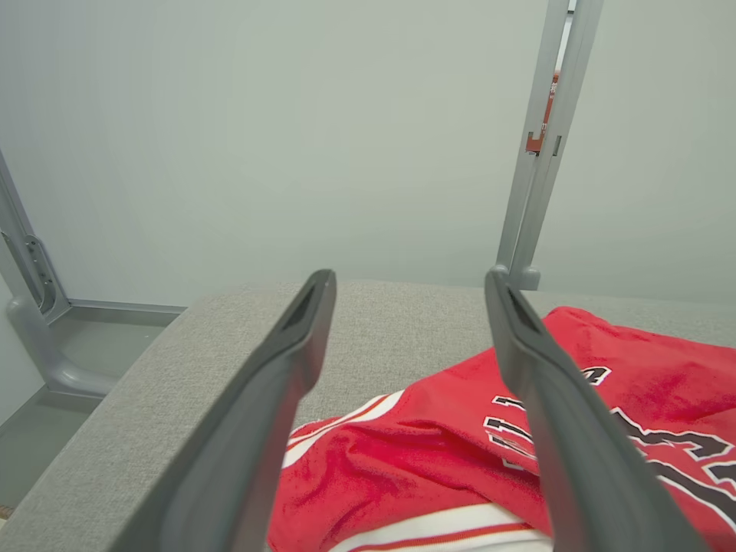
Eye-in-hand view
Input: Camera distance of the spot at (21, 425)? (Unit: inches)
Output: Roughly 25.6 in
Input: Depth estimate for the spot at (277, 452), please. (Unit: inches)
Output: Roughly 2.8 in
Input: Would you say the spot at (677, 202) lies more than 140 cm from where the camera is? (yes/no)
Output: No
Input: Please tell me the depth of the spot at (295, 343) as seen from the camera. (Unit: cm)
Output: Roughly 8.2 cm
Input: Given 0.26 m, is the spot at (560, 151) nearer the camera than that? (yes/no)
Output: No
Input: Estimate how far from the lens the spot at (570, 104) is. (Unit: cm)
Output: Roughly 57.7 cm
